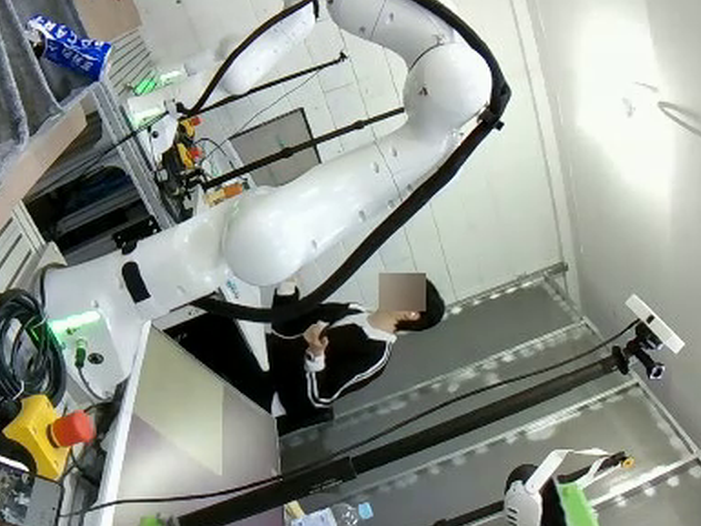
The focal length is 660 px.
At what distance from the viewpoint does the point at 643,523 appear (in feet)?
8.225

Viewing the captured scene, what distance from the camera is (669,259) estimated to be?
2.734 meters

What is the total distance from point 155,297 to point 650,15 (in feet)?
7.100

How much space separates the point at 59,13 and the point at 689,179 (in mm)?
2339

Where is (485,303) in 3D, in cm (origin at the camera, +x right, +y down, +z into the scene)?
(85.5, 24.5, 410.7)

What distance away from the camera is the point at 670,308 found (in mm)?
2848

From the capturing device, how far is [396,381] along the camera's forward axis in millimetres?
3810

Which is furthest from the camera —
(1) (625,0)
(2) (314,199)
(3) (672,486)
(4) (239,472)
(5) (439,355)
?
(5) (439,355)

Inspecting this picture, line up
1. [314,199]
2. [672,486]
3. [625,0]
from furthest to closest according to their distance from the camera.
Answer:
[672,486]
[625,0]
[314,199]

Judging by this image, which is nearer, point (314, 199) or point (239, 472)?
point (314, 199)

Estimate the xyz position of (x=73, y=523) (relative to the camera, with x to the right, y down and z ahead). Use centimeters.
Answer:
(-34.5, 31.7, 72.0)

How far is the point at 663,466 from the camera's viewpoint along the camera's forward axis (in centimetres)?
263.6

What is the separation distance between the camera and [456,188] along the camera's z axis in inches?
145.97

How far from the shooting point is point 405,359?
3931 millimetres

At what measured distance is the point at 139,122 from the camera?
185.1cm

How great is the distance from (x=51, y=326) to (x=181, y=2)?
2.614 meters

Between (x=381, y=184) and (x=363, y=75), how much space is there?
8.780 ft

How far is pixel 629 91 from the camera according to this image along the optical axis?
2.575 m

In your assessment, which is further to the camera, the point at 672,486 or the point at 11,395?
the point at 672,486

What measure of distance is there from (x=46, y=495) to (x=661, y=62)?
8.096ft

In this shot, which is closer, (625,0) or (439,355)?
(625,0)

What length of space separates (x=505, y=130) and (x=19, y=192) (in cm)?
323.5

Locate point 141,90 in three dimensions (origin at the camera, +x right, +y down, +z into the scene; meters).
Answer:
(-0.694, -0.593, 2.090)
